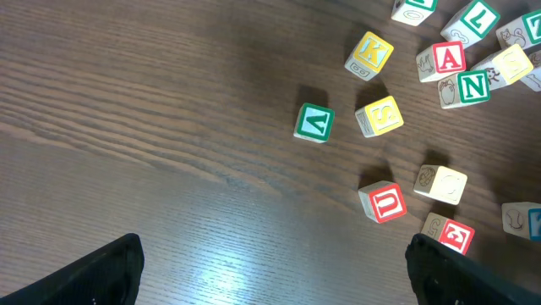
Prompt: Which way must the camera pan, left or right, for the yellow block @ (373,52) to leave the frame without ever passing the middle?
Response: Left

Prompt: If a horizontal line sweeps up the photo from its bottom edge, which would it touch first, the yellow block @ (373,52) or the green-edged wooden cube @ (316,117)?
Response: The green-edged wooden cube

Prompt: Looking from the bottom of the picture upward, is the yellow block @ (373,52) seen earlier than the green-edged wooden cube @ (316,117)?
Response: No

